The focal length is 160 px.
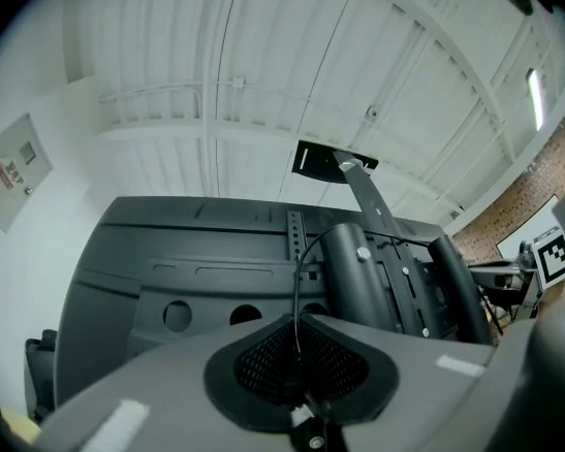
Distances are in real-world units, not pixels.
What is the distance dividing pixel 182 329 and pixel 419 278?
30.1 cm

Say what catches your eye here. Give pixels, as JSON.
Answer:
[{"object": "thin black cable", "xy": [296, 275]}]

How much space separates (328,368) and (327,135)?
164.5 centimetres

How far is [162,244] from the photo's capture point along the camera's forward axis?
0.797 ft

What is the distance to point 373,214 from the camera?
0.24 m

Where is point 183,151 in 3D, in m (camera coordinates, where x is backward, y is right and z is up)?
(-1.369, -0.994, 0.762)

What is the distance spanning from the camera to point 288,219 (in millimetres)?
286

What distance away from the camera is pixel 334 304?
0.440 ft

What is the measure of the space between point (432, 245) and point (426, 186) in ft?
7.66

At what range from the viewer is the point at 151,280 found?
0.428ft

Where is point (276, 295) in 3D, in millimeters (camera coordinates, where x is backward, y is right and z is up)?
(-143, -7, -68)

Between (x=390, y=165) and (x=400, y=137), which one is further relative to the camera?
(x=390, y=165)

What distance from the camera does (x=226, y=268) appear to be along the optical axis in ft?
0.50

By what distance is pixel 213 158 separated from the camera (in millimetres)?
1476

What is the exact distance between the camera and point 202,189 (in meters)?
1.77

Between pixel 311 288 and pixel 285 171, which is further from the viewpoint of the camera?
pixel 285 171

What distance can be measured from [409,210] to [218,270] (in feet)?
9.70

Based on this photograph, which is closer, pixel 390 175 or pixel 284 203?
pixel 284 203
